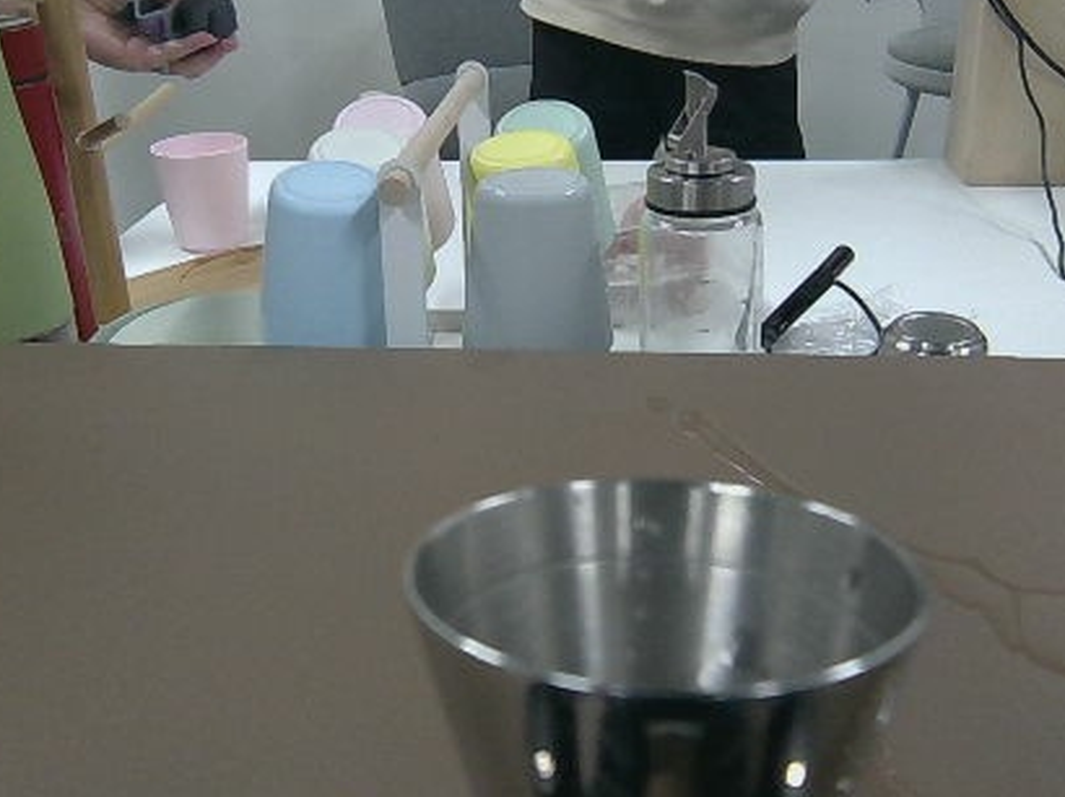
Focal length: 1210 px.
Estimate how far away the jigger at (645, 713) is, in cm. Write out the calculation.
Real size ~ 6.7 cm
Opposite edges: (448, 713), (884, 713)
Size in pixels = 884 - 448 = 436 px
Depth = focal length * real size / size in pixels = 1210 * 6.7 / 436 = 18.6 cm
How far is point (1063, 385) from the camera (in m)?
0.481
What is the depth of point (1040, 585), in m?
0.361
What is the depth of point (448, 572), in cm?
21.4
